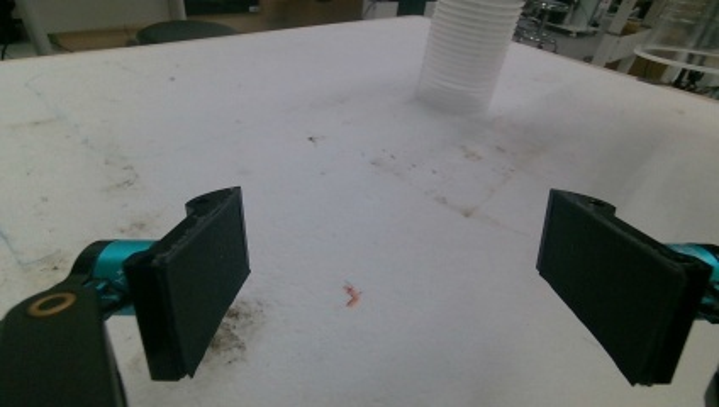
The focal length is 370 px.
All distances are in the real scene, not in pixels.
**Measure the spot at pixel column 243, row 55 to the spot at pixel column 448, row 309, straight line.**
14.3 inches

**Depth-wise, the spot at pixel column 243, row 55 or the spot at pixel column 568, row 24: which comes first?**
the spot at pixel column 243, row 55

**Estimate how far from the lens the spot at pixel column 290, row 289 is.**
6.2 inches

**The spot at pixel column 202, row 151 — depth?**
9.7 inches

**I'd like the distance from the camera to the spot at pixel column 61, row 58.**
13.2 inches

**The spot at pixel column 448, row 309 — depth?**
6.2 inches

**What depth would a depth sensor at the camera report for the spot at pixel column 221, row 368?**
4.9 inches

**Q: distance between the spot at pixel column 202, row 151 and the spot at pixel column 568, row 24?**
158.5 inches

